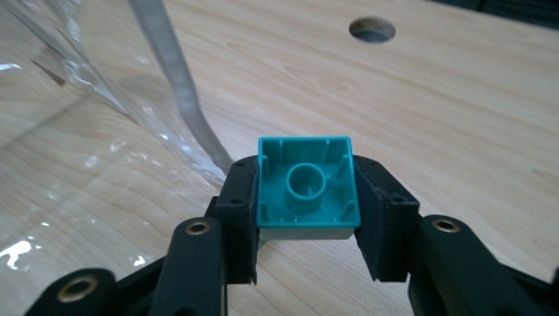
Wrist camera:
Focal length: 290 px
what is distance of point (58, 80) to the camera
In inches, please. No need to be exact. Point (58, 80) sits about 9 in away.
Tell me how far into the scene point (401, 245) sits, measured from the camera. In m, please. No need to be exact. Around 0.07 m.
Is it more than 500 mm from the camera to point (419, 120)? No.
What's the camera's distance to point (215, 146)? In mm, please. Somewhere near 144 mm.
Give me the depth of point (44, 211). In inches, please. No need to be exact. About 8 in from the camera.
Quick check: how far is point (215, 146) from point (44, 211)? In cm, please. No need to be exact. Straight line: 16 cm.
